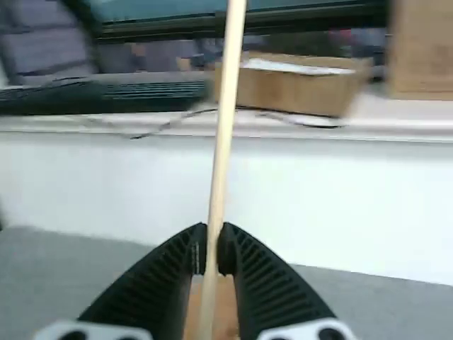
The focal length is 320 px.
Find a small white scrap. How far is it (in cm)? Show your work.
Position in the image: (253, 63)
Opposite edges: (244, 62), (350, 74)
Span in pixels = sqrt((350 - 244)^2 + (74 - 62)^2) = 107 px
Actual span ≈ 13.5 cm
Distance = focal length * actual span / span in pixels = 320 * 13.5 / 107 = 40.4 cm
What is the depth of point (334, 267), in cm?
52.1
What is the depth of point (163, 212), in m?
0.571
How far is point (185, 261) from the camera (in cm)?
10.5
